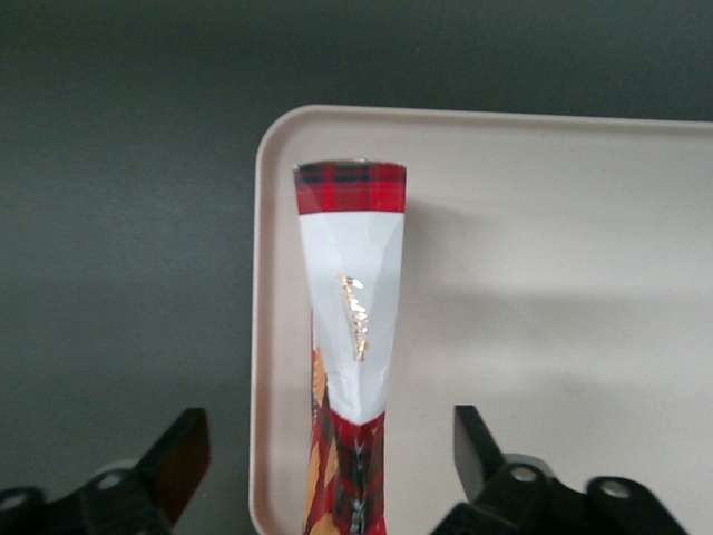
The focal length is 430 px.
Do we move right or left to line up with the tray at (555, 309)? right
What is the forward (approach-axis) distance from the jaw tips to the tray at (555, 309) (centimetres)? Number only. 9.5
From the hand camera, give the tray at (555, 309)'s vertical offset from the gripper centerline. Give it in centimetres. Number only. Use signs: + is down. -1.5
